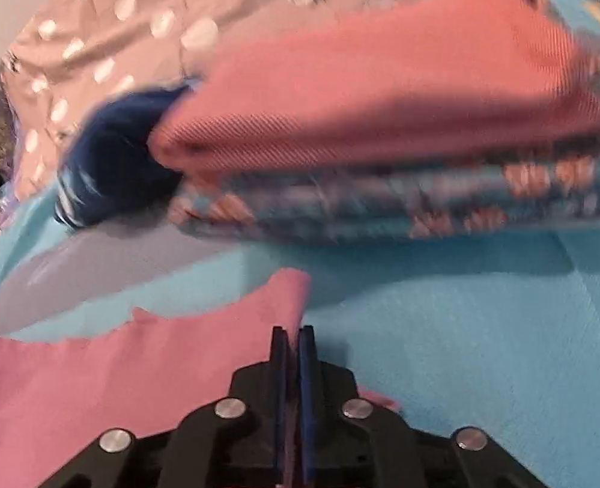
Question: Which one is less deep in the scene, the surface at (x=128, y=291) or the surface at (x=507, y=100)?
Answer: That would be the surface at (x=507, y=100).

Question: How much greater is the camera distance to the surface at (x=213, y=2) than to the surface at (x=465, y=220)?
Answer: It's 18.2 inches deeper.

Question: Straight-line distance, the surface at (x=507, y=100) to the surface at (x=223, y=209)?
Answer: 4.5 inches

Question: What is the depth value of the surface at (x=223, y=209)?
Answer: Estimated at 5.7 inches.

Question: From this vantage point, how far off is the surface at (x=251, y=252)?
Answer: The camera is 7.3 inches from the surface at (x=251, y=252).

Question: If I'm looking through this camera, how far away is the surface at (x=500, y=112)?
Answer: About 4.3 inches from the camera.

